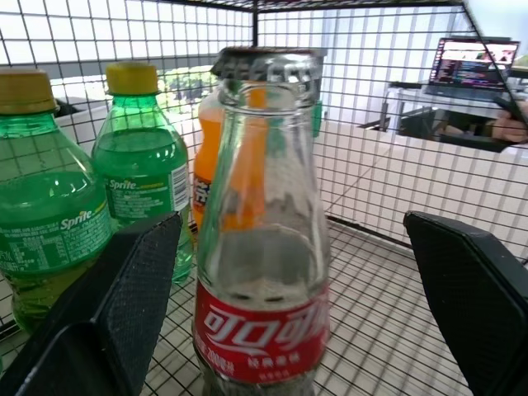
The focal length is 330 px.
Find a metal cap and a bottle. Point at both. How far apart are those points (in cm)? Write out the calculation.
Metal cap: pixel (246, 63), depth ≈ 9.0 cm
Bottle: pixel (261, 327), depth ≈ 10.9 cm
Gap in the image plane ≈ 8.1 cm
Depth gap = 10.9 - 9.0 = 1.9 cm
Total distance = sqrt(gap in the image plane^2 + depth gap^2) = sqrt(8.1^2 + 1.9^2) = 8.3 cm
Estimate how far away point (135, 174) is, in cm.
20.2
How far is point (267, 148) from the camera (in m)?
0.100
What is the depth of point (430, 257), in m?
0.085
